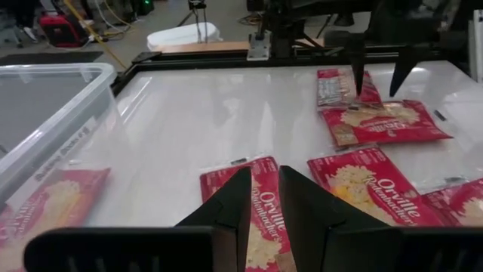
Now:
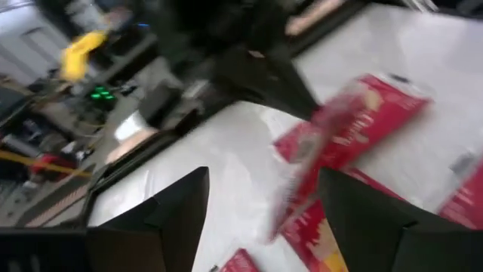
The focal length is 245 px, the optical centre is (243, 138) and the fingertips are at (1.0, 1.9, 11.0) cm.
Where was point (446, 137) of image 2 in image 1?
[450, 162]
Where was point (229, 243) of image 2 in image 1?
[263, 150]
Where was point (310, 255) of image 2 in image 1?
[325, 181]
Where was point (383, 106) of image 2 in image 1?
[416, 124]
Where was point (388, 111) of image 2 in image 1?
[418, 128]
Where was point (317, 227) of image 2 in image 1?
[336, 169]
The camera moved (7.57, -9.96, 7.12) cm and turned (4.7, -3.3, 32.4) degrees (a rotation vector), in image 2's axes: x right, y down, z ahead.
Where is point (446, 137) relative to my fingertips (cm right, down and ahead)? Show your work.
Match in image 1: (450, 162)
Lens distortion: small
Corrected for the turn = (450, 162) rotated by (-4.7, 3.3, -32.4) degrees = (458, 59)
Shift in y = 59 - 137 = -78 px
Pixels from centre = 59 - 138 = -79 px
Depth = (focal length * move down - pixels from centre * move ahead) / shift = (245 * (-9.96) - (-79) * 7.12) / (-78) = (-2440.2 - (-562.48)) / (-78) = -1877.72 / (-78) = 24.1 cm
Right of the camera ~ 20.2 cm
Down from the camera ~ -0.1 cm
From the fingertips = (right, down, depth) - fingertips = (20.2, -0.1, 24.1) - (1.0, 1.9, 11.0) = (19.2, -2.0, 13.1) cm
Between the fingers? no
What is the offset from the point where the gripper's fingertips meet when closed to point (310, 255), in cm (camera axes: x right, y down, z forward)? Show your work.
Match in image 1: (325, 181)
Lens distortion: small
Corrected for the turn = (325, 181) rotated by (-4.7, 3.3, -32.4) degrees = (358, 145)
Shift in y = 145 - 255 = -110 px
Pixels from centre = 145 - 138 = 7 px
Depth = (focal length * move down - pixels from centre * move ahead) / shift = (245 * (-9.96) - 7 * 7.12) / (-110) = (-2440.2 - 49.84) / (-110) = -2490.04 / (-110) = 22.6 cm
Right of the camera = (x - centre x) * depth / focal length = (310 - 243) * 22.6 / 245 = 6.2 cm
Down from the camera = (y - centre y) * depth / focal length = (255 - 138) * 22.6 / 245 = 10.8 cm
From the fingertips = (right, down, depth) - fingertips = (6.2, 10.8, 22.6) - (1.0, 1.9, 11.0) = (5.2, 8.9, 11.6) cm
Between the fingers? no
